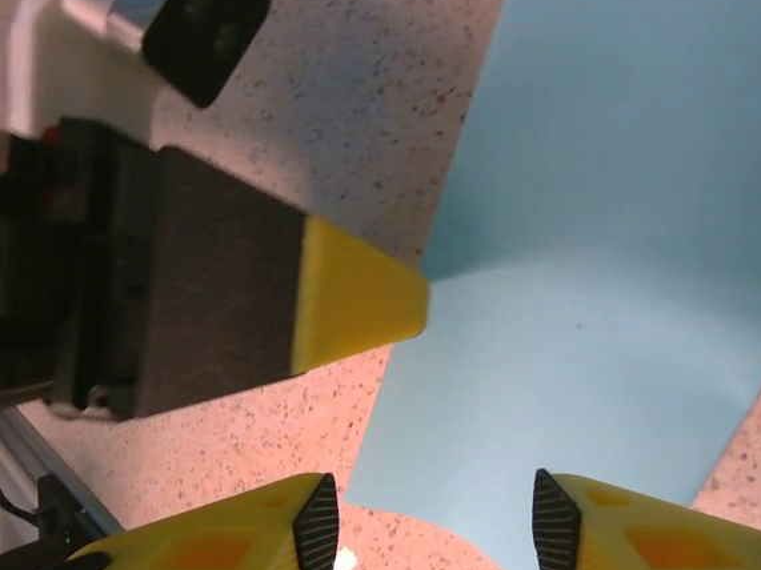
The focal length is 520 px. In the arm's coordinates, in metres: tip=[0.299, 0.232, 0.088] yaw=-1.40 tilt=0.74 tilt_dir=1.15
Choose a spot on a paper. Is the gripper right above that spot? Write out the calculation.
Paper: at (644, 223)
Where the gripper would land: (595, 402)
Gap right in the image ≈ 0.014 m
Gap up in the image ≈ 0.053 m
Image right, in the arm's axes = (cos(yaw), sin(yaw)) = (cos(-1.40), sin(-1.40)) = (0.170, -0.985)
Image up, in the arm's axes = (-sin(yaw), cos(yaw)) = (0.985, 0.170)
Move = gap right · image right + gap up · image up = 0.014 · (0.170, -0.985) + 0.053 · (0.985, 0.170) = (0.055, -0.005) m
Goal = tip + move = (0.299, 0.232) + (0.055, -0.005) = (0.354, 0.227) m
Length of the move = √(0.055² + (-0.005)²) = 0.055 m
Lined up (within 0.02 m)? 0.055 ≥ 0.02, so no
